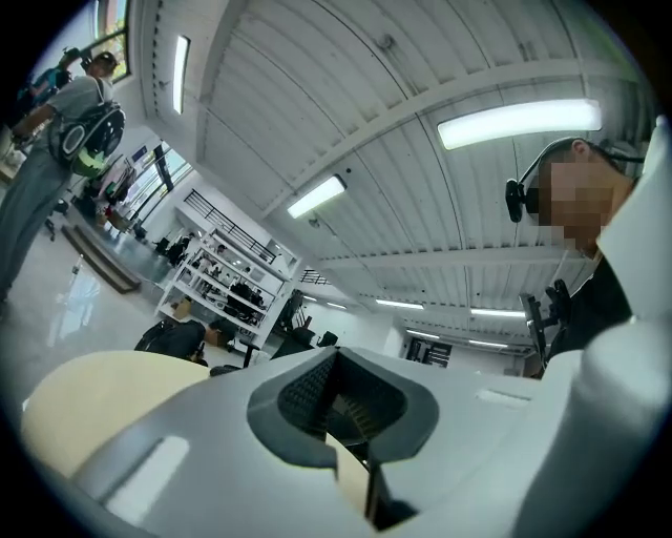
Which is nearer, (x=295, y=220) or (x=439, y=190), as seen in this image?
(x=439, y=190)

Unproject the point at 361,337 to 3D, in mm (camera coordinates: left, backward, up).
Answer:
(-892, -5389, -2480)

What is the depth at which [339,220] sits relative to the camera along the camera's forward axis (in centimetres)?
263.9

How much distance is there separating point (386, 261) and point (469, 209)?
1646mm

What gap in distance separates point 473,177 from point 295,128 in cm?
198.8

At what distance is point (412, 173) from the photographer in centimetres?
145.0

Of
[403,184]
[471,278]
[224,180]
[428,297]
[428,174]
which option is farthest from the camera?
[428,297]

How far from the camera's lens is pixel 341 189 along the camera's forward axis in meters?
1.579

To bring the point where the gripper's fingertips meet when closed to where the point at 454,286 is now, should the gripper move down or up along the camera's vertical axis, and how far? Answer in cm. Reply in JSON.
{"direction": "down", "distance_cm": 29.1}

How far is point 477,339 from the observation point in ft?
12.131

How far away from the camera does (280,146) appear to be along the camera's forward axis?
1.749m

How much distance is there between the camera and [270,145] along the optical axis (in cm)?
178.1

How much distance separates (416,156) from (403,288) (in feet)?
9.932

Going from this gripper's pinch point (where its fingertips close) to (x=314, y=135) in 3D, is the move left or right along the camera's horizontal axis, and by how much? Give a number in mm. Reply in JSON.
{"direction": "left", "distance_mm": 262}

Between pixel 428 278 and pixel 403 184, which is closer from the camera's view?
pixel 403 184

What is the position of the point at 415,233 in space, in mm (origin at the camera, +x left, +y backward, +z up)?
(-1148, -2154, 516)

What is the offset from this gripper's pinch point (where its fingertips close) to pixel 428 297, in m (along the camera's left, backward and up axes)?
(-2.250, -3.430, -0.659)

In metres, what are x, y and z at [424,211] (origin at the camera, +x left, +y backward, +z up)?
(-1.100, -1.774, 0.718)

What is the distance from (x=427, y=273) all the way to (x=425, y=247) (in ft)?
2.467

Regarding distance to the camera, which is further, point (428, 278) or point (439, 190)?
point (428, 278)

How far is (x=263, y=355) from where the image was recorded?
2968 millimetres

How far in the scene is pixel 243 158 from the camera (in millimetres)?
2124

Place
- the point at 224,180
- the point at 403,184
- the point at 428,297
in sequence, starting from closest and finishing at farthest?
1. the point at 403,184
2. the point at 224,180
3. the point at 428,297

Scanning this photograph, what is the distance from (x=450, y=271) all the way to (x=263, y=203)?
3.934 m

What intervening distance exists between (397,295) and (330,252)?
86.86 inches

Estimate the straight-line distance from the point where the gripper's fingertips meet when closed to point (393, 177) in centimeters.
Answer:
193.6

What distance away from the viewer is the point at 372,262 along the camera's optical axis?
122.89 inches
